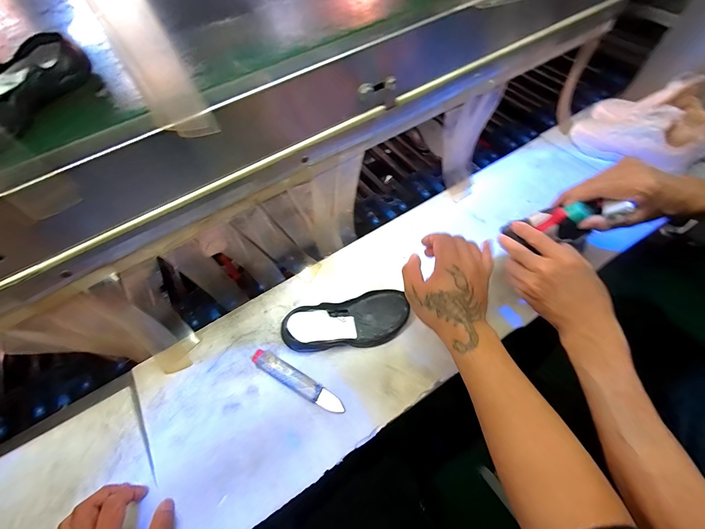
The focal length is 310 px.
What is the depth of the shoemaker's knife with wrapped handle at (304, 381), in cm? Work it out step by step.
Edge pixels: (254, 353), (344, 411)
Real size ≈ 16.5 cm
Size in the image = √((344 - 254)² + (411 - 353)²) = 107 px
Distance from the camera = focal length × real size / size in the image = 310 × 16.5 / 107 = 47.8 cm
